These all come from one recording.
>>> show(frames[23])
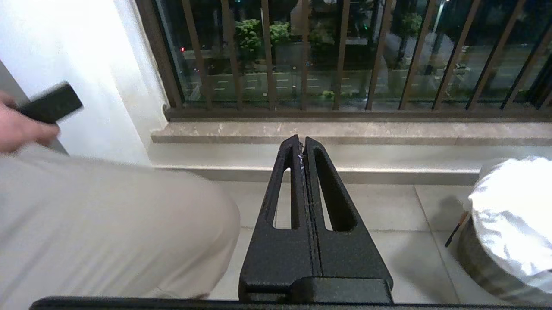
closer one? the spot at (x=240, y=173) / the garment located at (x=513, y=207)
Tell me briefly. The garment located at (x=513, y=207), it seems.
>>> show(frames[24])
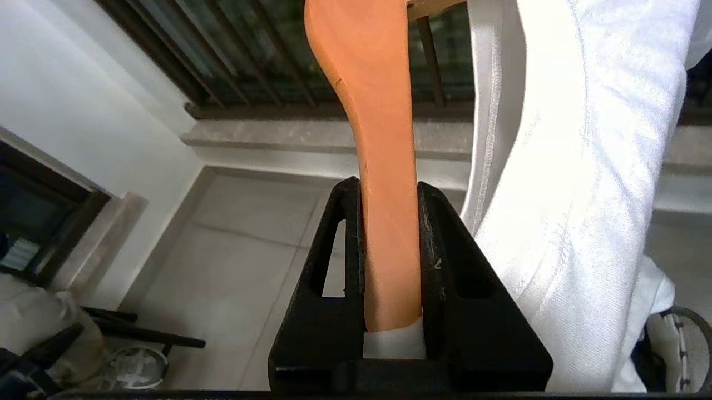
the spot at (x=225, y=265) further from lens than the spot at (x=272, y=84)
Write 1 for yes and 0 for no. 1
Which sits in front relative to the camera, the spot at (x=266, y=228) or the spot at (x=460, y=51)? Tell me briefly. Should be the spot at (x=460, y=51).
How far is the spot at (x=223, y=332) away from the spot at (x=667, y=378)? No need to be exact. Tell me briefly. It's about 112 cm.
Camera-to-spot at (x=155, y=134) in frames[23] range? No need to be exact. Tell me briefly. It's 113 cm away.
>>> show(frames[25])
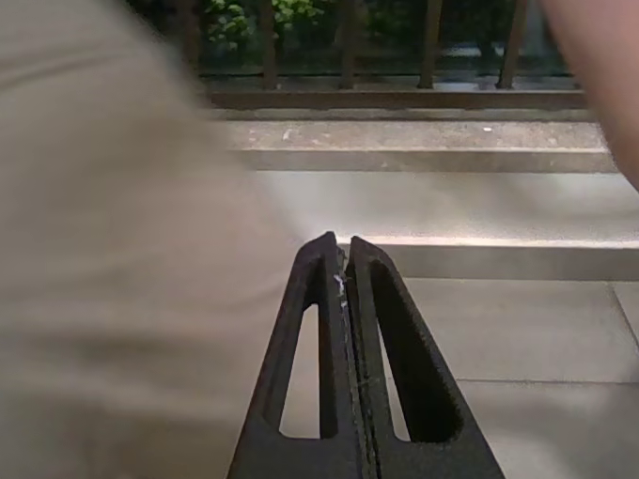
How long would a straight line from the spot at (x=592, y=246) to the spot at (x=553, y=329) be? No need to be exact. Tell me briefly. It comes to 17 cm.
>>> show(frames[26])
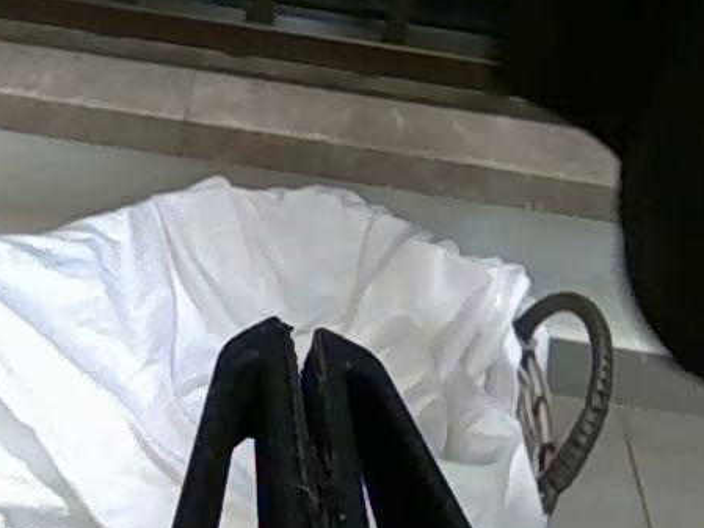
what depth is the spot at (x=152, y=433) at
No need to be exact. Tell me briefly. Looks like 53 cm.
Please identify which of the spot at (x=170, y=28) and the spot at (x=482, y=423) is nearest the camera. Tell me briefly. Should be the spot at (x=482, y=423).
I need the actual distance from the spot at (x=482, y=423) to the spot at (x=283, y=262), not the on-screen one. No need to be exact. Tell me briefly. I'd say 20 cm.
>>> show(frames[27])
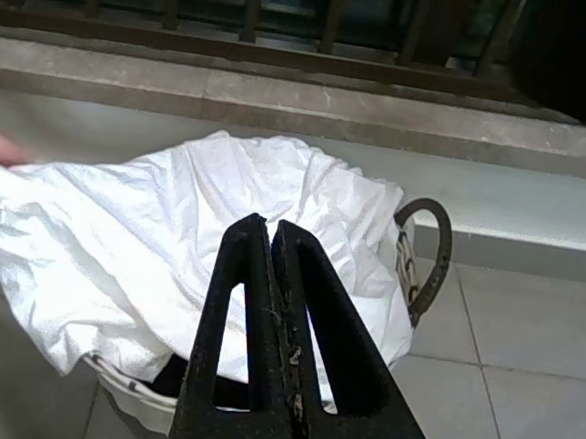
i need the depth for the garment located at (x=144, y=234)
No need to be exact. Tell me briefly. Somewhere near 56 cm.
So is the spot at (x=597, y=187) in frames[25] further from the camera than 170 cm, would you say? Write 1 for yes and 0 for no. 0
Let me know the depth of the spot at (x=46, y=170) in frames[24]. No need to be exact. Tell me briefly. About 117 cm from the camera.
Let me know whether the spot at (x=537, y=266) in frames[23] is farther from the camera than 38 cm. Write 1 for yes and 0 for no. 1
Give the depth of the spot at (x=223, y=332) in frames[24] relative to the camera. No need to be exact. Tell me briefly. Around 118 cm.
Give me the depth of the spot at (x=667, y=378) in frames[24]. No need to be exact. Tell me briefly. It's 51 cm away.
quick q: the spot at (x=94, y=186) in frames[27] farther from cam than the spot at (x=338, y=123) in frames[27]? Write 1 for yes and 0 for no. 0
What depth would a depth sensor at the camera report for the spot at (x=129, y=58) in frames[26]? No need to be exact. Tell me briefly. About 98 cm from the camera.
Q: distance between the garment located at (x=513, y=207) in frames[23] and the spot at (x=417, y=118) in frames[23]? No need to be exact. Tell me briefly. I'd say 51 cm.
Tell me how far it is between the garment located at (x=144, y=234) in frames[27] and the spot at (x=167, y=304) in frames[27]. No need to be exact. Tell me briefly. Straight line: 8 cm.
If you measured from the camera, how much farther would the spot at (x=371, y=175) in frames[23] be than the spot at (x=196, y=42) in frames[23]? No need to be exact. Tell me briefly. That's about 20 cm.
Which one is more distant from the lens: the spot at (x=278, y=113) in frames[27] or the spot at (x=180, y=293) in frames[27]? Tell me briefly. The more distant is the spot at (x=278, y=113) in frames[27].
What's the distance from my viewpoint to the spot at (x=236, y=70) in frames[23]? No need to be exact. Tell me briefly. 105 cm.
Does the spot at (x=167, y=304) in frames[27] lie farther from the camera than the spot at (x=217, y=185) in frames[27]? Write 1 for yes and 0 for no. 0
